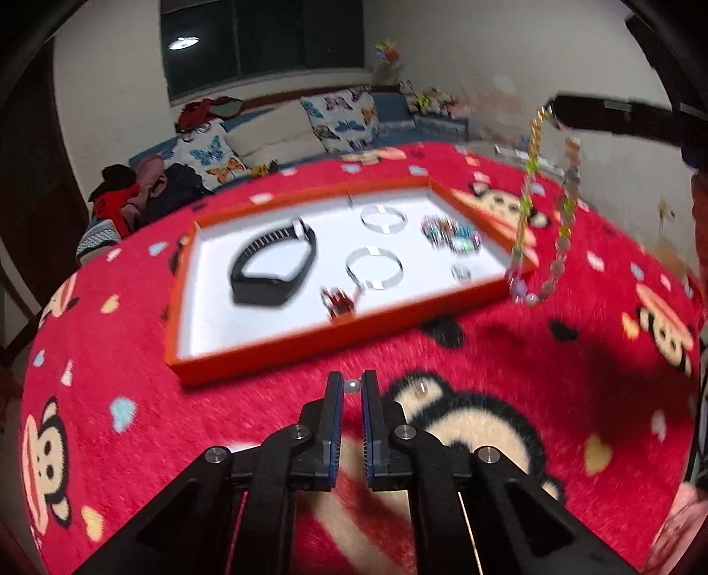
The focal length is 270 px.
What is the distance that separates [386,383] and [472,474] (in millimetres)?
104

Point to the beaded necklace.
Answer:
(542,230)

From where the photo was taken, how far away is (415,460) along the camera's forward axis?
0.225 feet

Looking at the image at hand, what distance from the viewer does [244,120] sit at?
1338 millimetres

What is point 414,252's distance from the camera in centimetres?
25.7

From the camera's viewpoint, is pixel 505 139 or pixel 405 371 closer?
pixel 405 371

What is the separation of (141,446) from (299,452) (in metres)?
0.153

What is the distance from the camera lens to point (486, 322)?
0.653ft

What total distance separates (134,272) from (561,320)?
0.478 meters

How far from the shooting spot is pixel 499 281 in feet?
0.638

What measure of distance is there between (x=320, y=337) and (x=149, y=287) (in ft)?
0.734

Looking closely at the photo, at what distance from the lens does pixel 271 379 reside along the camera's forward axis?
169 millimetres

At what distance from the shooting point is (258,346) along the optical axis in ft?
0.497

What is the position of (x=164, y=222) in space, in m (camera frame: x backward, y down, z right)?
(-0.346, -0.137, -0.307)

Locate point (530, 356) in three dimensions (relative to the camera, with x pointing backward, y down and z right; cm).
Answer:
(-17.3, 3.7, 13.3)

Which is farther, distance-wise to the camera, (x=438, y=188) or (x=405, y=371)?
(x=438, y=188)

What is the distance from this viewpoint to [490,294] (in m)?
0.205

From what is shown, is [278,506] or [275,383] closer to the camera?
[278,506]
